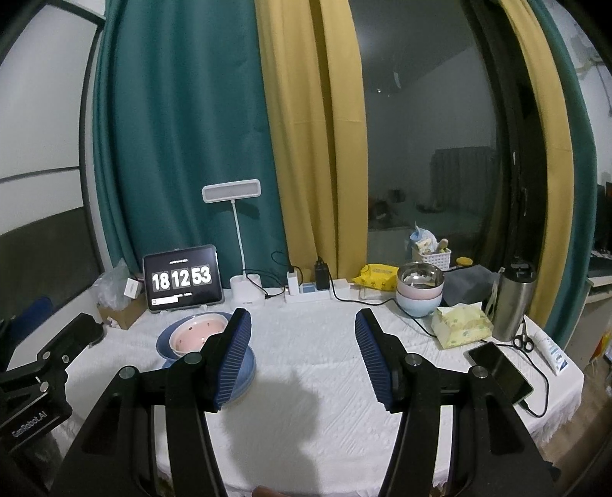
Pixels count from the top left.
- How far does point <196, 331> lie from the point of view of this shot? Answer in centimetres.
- Approx. 42.0 centimetres.
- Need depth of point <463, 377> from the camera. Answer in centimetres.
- Approx. 6.5 centimetres.
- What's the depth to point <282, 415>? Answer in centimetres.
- Approx. 30.8 centimetres.
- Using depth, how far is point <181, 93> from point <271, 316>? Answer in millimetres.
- Approx. 720 millimetres.
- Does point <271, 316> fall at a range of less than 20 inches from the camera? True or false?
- False.
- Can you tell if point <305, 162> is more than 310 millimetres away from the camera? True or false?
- True.
